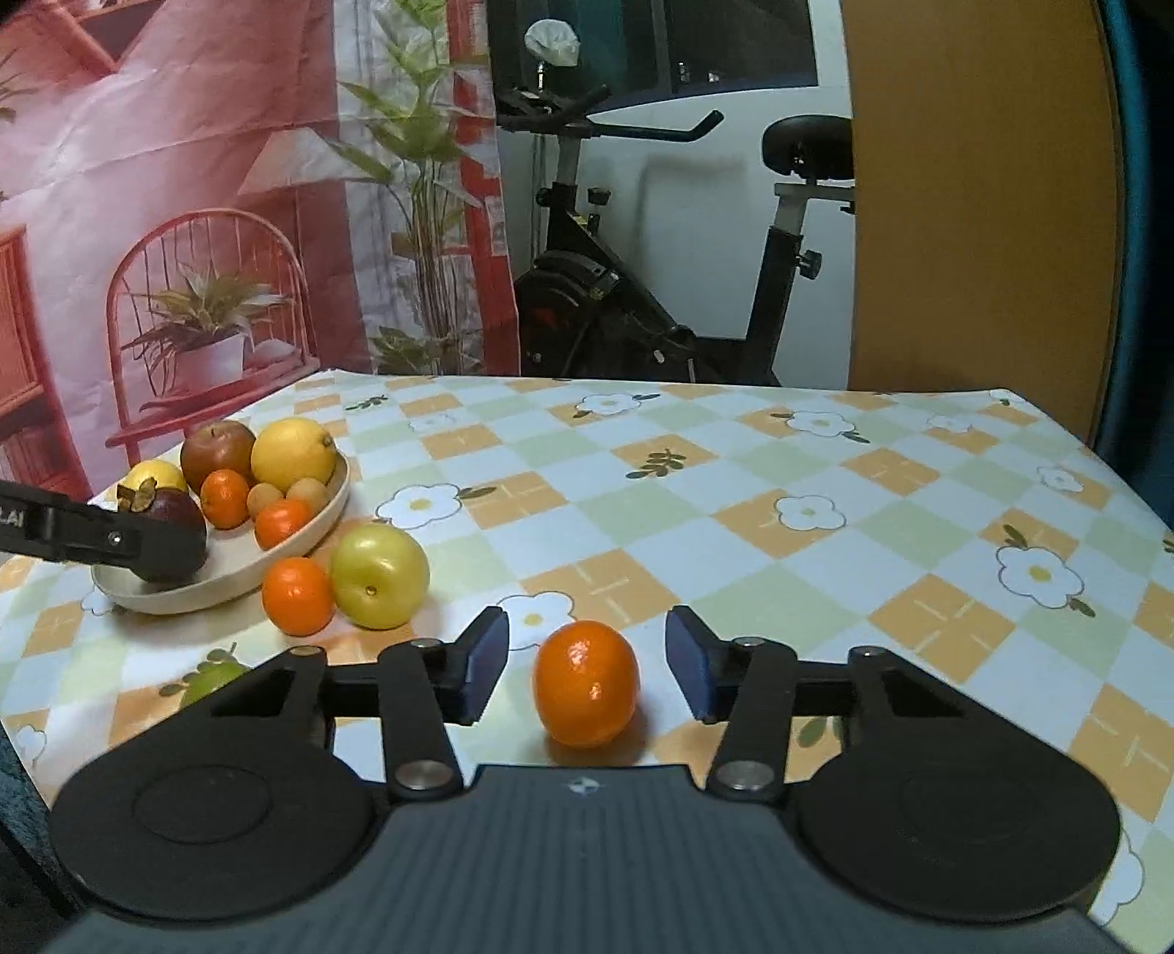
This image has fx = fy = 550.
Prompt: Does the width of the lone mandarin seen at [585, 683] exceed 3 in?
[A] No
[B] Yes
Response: A

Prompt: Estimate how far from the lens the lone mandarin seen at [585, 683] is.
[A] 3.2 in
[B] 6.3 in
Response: B

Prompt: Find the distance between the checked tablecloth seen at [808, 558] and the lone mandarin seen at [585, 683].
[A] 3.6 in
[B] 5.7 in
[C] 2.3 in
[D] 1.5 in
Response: B

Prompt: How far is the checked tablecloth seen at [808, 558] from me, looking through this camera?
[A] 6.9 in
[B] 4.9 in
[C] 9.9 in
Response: C

